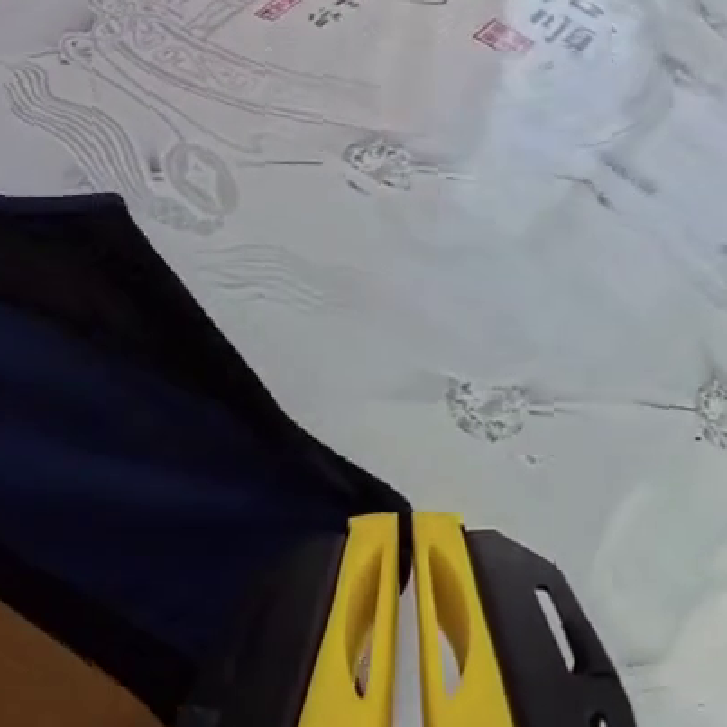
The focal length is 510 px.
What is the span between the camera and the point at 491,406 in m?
0.24

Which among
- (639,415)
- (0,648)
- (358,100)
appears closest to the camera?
(0,648)

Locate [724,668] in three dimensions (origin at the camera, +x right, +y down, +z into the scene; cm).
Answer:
(20.0, 14.9, 19.7)

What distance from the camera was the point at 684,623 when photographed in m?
0.20

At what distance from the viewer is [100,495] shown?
20.5 centimetres

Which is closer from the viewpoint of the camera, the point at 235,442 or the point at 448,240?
the point at 235,442

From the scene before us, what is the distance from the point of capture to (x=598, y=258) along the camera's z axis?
0.27 metres

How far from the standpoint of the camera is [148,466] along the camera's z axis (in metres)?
0.21

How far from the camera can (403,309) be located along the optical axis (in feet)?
0.82

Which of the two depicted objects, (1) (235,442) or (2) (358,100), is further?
(2) (358,100)

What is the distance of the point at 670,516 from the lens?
223 millimetres

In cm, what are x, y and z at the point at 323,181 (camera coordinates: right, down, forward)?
(-2.1, -9.8, 27.4)

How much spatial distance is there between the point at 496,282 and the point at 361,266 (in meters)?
0.07

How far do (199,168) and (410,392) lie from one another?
0.17 m

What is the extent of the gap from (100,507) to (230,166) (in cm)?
18.7

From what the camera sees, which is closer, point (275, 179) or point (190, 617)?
point (190, 617)

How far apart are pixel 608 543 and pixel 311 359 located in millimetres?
167

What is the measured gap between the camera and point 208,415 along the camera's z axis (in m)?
0.22

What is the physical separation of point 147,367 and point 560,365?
0.649 feet

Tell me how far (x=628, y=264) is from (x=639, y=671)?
8.68 inches

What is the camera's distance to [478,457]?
0.23m

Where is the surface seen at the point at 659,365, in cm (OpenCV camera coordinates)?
(15.8, -0.8, 25.1)

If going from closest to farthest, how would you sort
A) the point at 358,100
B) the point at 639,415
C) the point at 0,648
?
the point at 0,648 < the point at 639,415 < the point at 358,100
